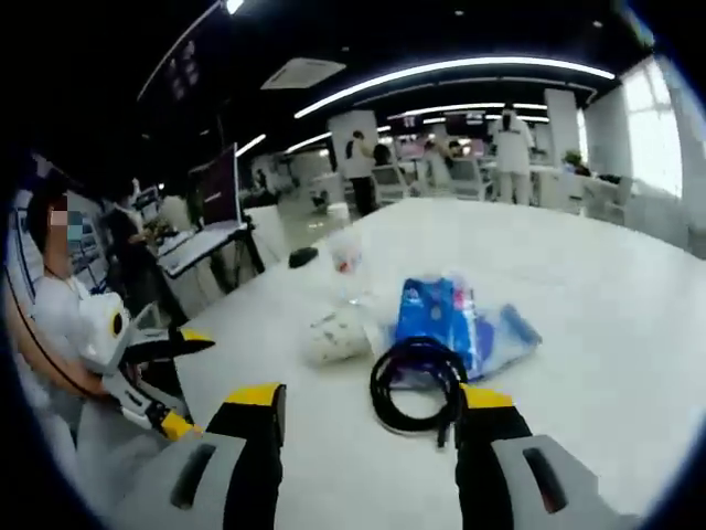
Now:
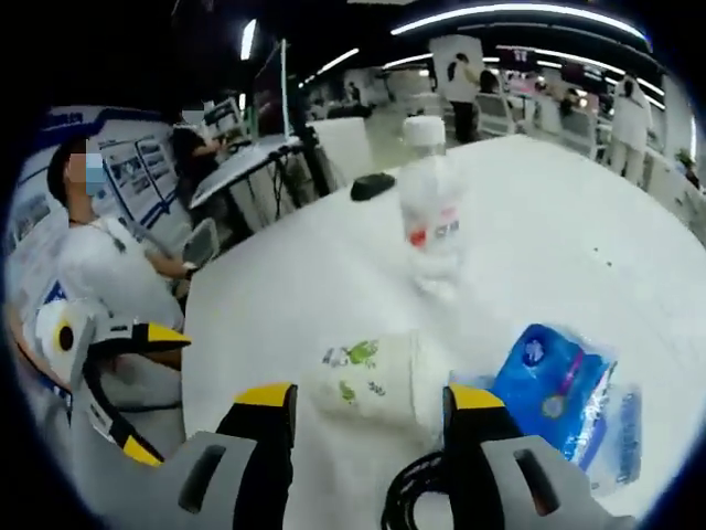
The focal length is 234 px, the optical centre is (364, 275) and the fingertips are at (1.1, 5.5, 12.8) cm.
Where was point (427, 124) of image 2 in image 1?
[332, 206]
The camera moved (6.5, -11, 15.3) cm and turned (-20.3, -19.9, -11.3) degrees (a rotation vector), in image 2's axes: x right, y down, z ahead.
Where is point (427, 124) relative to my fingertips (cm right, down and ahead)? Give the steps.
In image 1: (332, 206)
Lens distortion: too large to triangulate
Depth by eye ≈ 13.8 cm
Right of the camera ≈ 4.5 cm
Down from the camera ≈ -10.9 cm
Offset = (right, down, depth) − fingertips = (4.5, -10.9, 13.8) − (1.1, 5.5, 12.8) = (3.4, -16.4, 1.0) cm
If I closed now, would that point be between the fingertips? no
